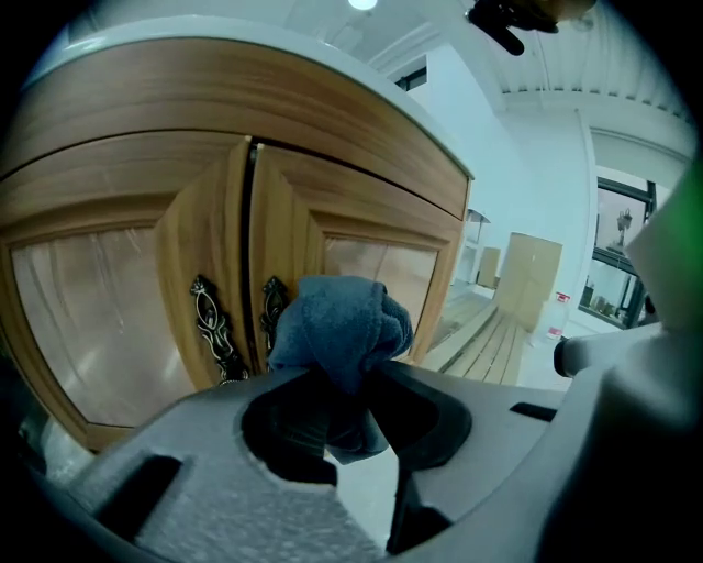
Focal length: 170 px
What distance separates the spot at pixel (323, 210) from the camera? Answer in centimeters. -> roughly 10.4 cm
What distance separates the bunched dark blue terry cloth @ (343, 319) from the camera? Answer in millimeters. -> roughly 82 mm
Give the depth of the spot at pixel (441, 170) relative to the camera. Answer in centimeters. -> roughly 16.1 cm
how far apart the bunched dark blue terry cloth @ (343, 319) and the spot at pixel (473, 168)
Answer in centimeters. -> roughly 28.6 cm
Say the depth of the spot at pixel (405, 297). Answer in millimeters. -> roughly 200 mm
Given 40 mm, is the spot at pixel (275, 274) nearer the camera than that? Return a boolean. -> false
